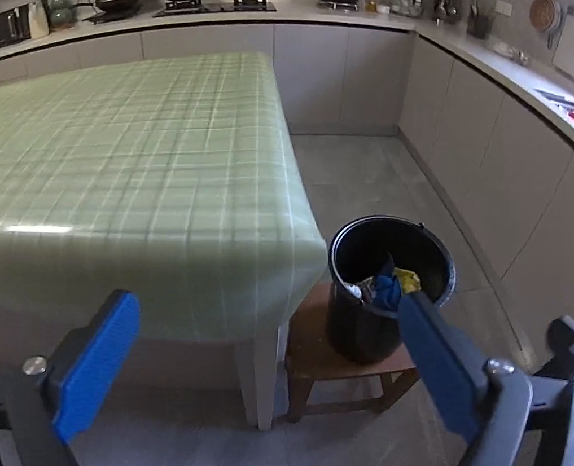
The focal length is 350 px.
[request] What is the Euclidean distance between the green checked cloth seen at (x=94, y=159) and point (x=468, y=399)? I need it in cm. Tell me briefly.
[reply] Looks like 49.8 cm.
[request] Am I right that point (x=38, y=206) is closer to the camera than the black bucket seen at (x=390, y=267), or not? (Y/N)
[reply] Y.
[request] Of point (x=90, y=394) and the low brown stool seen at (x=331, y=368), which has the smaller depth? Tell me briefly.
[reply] Point (x=90, y=394) is closer to the camera.
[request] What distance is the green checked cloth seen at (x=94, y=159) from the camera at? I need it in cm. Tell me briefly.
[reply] It's 42.6 cm away.
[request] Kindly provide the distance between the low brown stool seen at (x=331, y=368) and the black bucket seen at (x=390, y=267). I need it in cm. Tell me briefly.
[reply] That's roughly 24.3 cm.
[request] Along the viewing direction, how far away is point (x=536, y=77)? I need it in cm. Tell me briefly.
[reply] Point (x=536, y=77) sits about 116.0 cm away.
